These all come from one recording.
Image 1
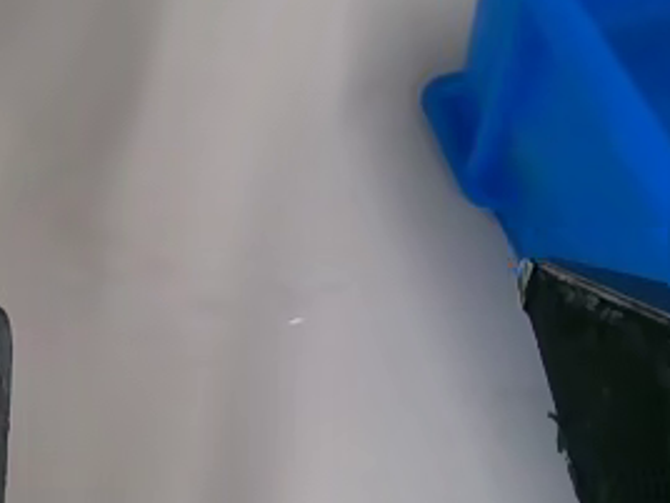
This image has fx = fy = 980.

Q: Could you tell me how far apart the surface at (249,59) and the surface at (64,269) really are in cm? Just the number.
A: 9.6
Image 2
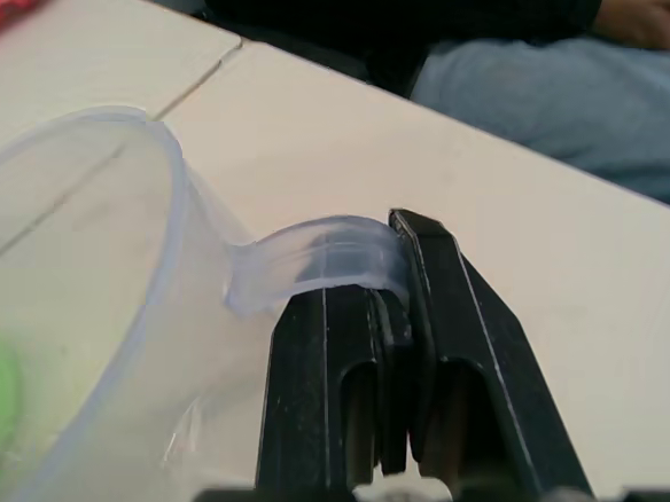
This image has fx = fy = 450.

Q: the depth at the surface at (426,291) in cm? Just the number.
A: 6.5
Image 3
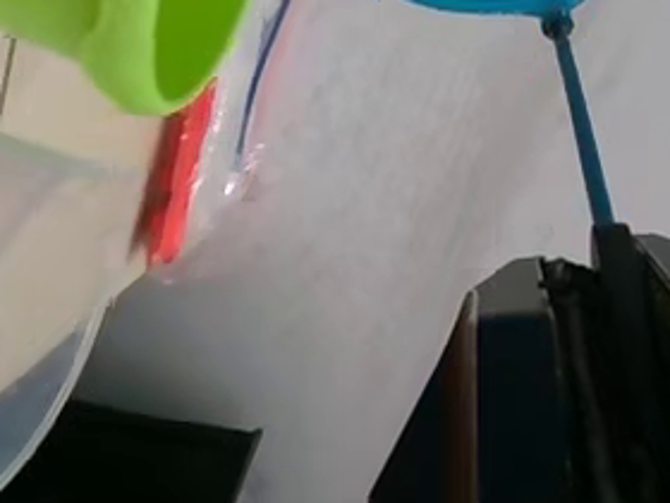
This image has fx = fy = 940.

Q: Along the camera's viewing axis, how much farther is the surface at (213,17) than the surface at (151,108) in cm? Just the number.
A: 5.1
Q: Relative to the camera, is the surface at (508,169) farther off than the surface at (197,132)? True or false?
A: True
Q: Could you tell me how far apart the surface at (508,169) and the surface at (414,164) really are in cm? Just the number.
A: 8.2
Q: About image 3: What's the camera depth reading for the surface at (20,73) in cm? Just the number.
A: 43.6
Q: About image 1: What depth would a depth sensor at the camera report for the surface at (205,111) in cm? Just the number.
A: 30.8
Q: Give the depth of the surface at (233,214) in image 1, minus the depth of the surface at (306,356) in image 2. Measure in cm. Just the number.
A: 22.8
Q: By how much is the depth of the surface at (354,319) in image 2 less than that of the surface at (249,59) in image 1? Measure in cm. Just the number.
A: 25.6
